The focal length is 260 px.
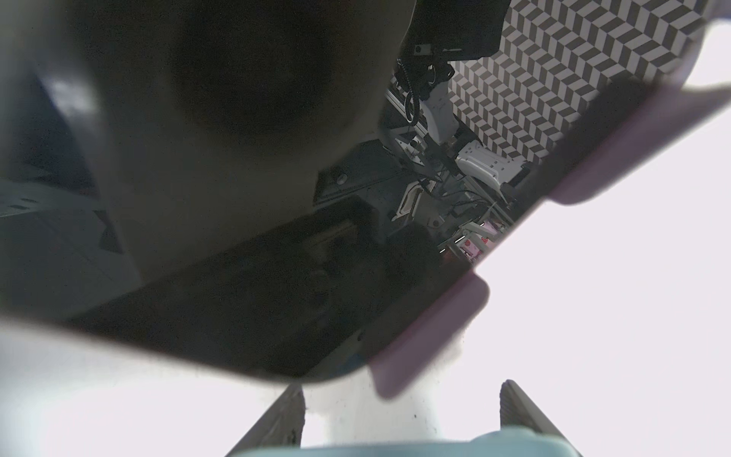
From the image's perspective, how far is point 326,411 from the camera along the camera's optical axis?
0.12 m

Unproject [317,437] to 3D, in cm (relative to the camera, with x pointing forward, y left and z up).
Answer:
(11.5, 3.2, -8.1)

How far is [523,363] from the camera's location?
127 millimetres

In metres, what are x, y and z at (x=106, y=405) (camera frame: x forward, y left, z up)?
(0.099, 0.110, -0.058)

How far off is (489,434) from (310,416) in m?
0.05

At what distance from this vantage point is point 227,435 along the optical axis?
4.30 inches

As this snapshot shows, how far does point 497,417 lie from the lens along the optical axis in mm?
119

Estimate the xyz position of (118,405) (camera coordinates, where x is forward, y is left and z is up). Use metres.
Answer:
(0.099, 0.106, -0.058)

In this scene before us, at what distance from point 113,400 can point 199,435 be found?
0.03 metres

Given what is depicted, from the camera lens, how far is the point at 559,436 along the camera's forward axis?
6.4 centimetres

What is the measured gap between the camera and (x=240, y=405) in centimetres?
10.7

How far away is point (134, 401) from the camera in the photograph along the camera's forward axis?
100 millimetres

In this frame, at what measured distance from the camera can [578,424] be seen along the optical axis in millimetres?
129

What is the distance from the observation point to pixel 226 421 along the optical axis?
10.7 cm
